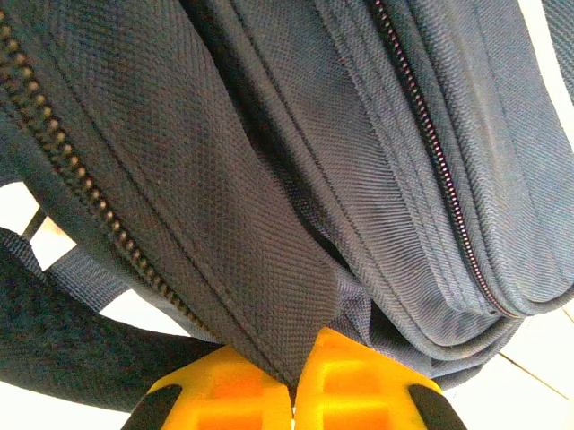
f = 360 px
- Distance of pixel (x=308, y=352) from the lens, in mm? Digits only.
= 74
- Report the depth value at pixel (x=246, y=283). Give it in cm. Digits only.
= 7.0
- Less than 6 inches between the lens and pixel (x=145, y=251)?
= Yes
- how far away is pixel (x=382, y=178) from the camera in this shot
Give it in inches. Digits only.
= 3.9
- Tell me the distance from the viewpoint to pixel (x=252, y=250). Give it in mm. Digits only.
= 70
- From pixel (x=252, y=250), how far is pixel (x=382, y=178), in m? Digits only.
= 0.047
